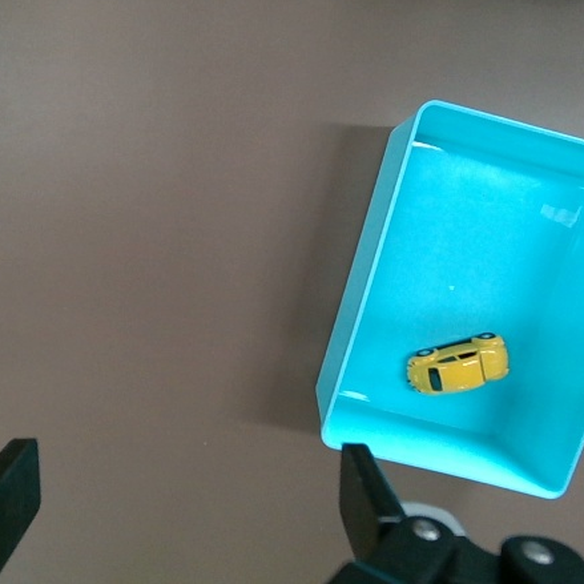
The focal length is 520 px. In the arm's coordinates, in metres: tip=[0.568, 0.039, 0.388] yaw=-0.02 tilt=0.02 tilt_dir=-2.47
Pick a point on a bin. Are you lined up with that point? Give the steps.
Bin: pixel (359, 302)
Spot straight below the gripper: (220, 275)
Gap right in the picture ≈ 0.128 m
Gap up in the picture ≈ -0.013 m
Picture right, in the arm's axes = (cos(yaw), sin(yaw)) = (cos(-0.02), sin(-0.02)) = (1.000, -0.020)
Picture up, in the arm's axes = (-sin(yaw), cos(yaw)) = (0.020, 1.000)
Move = gap right × picture right + gap up × picture up = 0.128 × (1.000, -0.020) + (-0.013) × (0.020, 1.000) = (0.128, -0.016) m
Goal = tip + move = (0.568, 0.039) + (0.128, -0.016) = (0.696, 0.023) m
Length of the move = √(0.128² + (-0.016)²) = 0.129 m
Lined up (within 0.02 m)? 0.129 ≥ 0.02, so no
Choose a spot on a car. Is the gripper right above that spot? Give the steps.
Car: pixel (458, 366)
Spot straight below the gripper: (220, 275)
Gap right in the picture ≈ 0.247 m
Gap up in the picture ≈ -0.094 m
Picture right, in the arm's axes = (cos(yaw), sin(yaw)) = (cos(-0.02), sin(-0.02)) = (1.000, -0.020)
Picture up, in the arm's axes = (-sin(yaw), cos(yaw)) = (0.020, 1.000)
Move = gap right × picture right + gap up × picture up = 0.247 × (1.000, -0.020) + (-0.094) × (0.020, 1.000) = (0.245, -0.099) m
Goal = tip + move = (0.568, 0.039) + (0.245, -0.099) = (0.813, -0.060) m
Length of the move = √(0.245² + (-0.099)²) = 0.264 m
Lined up (within 0.02 m)? 0.264 ≥ 0.02, so no
